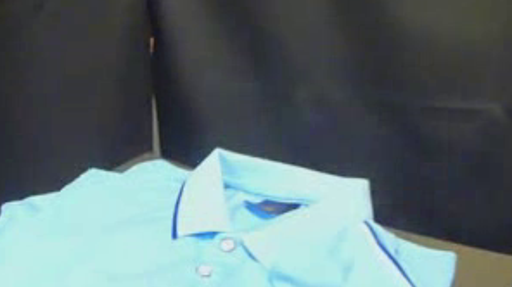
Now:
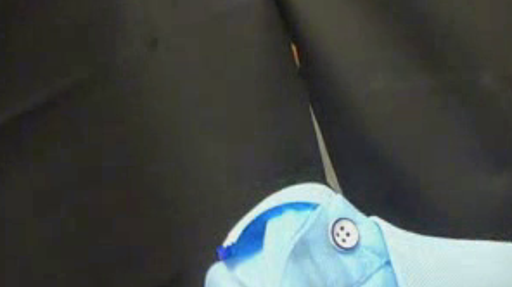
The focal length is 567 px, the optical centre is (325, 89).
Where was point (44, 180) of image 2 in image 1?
out of view
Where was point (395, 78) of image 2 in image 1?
[220, 80]
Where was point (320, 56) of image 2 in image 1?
[164, 49]
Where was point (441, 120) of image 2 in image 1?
[250, 122]
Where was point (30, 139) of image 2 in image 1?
out of view
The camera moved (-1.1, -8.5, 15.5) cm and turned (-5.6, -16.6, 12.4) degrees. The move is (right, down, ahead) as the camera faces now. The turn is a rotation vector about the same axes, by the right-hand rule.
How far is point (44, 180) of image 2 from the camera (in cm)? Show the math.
In image 1: out of view, so can't triangulate
Depth by eye: about 63.2 cm
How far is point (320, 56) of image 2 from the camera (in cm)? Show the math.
In image 1: (164, 49)
Lens distortion: too large to triangulate
Depth by eye: about 80.6 cm
